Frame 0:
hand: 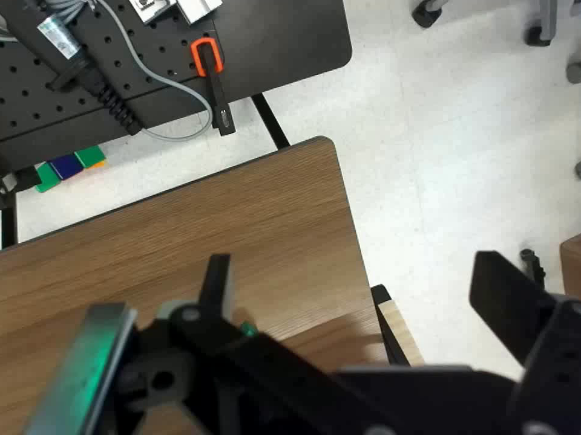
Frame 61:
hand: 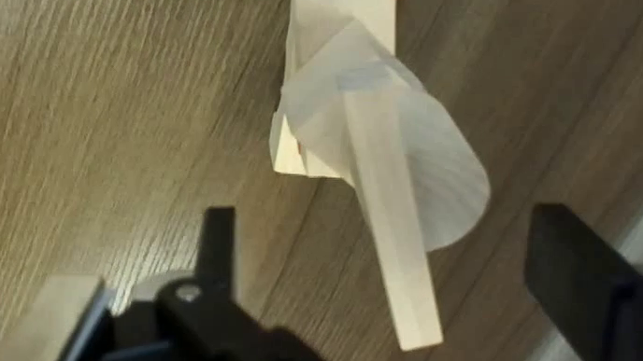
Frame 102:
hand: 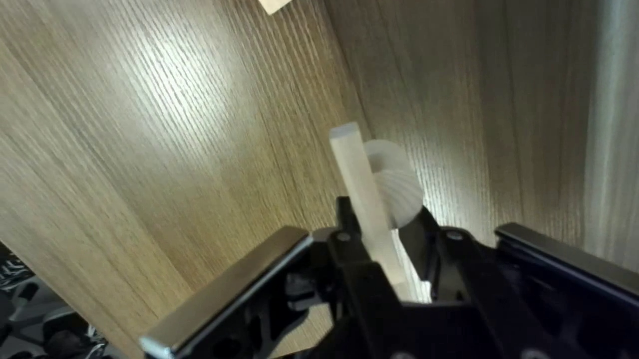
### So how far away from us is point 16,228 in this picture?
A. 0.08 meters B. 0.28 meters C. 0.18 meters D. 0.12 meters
B.

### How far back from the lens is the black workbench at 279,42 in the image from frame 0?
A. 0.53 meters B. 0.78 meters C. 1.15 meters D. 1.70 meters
A.

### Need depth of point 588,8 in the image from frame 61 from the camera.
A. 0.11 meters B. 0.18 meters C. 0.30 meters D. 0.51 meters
C.

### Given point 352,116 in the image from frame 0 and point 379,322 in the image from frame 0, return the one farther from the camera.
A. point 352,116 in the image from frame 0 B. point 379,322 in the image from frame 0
A.

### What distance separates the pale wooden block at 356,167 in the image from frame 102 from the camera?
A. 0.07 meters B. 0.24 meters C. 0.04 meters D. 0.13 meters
D.

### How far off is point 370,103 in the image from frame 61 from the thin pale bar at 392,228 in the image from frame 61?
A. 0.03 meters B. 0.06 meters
A.

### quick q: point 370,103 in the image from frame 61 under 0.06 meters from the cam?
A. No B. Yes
A.

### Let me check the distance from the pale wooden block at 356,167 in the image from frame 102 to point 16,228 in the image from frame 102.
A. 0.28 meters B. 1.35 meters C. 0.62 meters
A.

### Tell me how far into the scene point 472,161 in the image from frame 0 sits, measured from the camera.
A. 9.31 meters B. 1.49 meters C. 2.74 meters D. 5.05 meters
B.

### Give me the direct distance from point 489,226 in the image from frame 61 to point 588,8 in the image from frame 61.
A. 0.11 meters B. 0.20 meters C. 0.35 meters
A.

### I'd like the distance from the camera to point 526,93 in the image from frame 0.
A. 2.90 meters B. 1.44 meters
B.

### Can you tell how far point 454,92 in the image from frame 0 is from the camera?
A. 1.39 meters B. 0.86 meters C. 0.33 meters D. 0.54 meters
A.

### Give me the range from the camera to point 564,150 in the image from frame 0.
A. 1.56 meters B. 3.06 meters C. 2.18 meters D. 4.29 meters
A.

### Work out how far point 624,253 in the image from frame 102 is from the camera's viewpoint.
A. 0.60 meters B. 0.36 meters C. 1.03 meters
B.

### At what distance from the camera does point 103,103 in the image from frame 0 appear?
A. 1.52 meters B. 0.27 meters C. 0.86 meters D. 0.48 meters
D.

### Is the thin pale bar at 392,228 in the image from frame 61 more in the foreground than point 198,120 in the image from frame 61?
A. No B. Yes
B.

